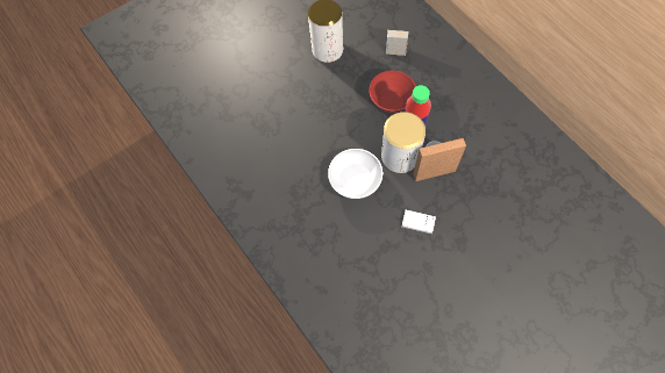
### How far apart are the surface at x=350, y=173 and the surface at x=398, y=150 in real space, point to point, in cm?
12.3

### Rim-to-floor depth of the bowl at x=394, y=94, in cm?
4.0

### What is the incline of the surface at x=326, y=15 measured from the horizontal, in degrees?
0

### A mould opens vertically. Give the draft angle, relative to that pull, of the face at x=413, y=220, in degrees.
90

